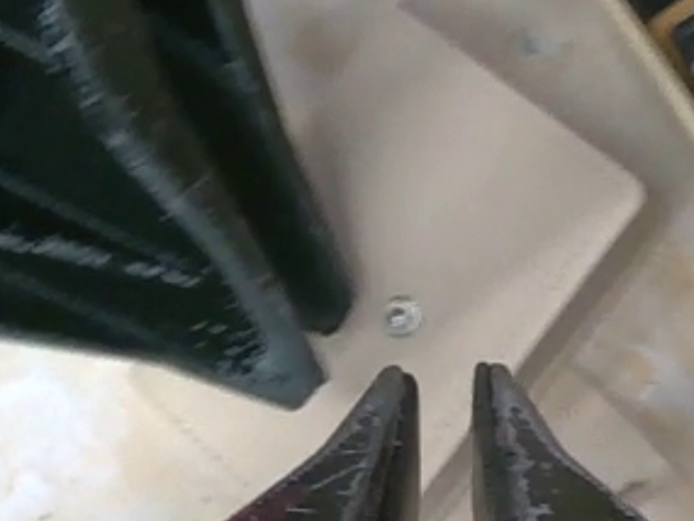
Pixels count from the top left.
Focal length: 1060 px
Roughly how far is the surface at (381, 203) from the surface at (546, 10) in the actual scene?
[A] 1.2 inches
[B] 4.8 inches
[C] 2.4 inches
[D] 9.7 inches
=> C
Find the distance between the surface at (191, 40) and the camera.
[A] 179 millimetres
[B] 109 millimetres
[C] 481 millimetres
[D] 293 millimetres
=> A
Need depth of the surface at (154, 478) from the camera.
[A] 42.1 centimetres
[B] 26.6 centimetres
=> B
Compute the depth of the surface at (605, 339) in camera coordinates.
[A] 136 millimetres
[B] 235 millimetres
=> B
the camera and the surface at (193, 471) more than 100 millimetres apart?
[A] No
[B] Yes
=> B
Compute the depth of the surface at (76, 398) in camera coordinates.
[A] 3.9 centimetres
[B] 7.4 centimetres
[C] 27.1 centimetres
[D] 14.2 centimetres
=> C
